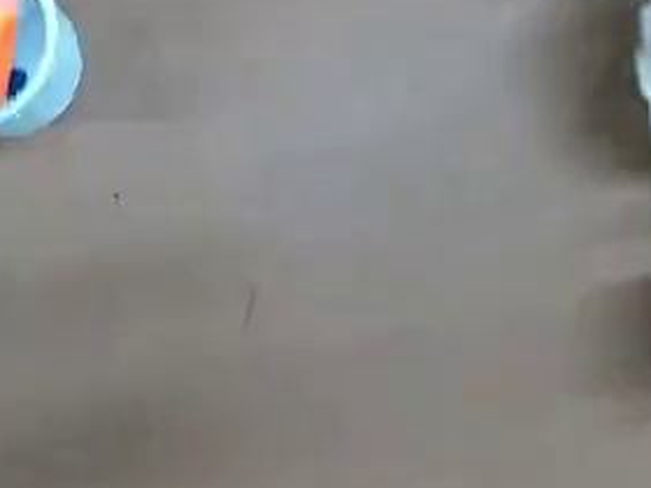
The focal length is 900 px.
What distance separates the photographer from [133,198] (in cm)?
50.0

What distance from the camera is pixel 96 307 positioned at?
0.503 metres

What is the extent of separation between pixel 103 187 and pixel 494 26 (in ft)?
0.777

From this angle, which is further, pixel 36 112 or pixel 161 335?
pixel 161 335

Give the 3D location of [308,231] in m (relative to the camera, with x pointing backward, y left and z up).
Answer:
(-0.510, 0.011, 0.007)

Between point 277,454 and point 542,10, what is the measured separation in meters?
0.294

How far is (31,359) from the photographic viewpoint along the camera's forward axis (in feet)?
1.644

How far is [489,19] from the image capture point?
1.675ft

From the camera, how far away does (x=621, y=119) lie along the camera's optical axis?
522 millimetres

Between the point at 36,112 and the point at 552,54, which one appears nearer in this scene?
the point at 36,112

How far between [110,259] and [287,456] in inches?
5.98

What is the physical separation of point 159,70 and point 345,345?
18.7 centimetres

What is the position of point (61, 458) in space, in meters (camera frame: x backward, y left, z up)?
(-0.507, 0.151, -0.123)

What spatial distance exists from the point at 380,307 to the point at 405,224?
0.164 feet

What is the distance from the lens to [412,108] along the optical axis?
1.676 ft

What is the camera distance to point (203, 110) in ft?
1.641

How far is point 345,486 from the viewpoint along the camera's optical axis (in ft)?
1.716

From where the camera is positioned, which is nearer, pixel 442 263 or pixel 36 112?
pixel 36 112

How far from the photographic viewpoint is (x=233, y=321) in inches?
20.09

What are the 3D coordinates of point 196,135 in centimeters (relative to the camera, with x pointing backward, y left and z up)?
(-50.1, 7.3, 6.0)

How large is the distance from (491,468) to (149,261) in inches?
9.13
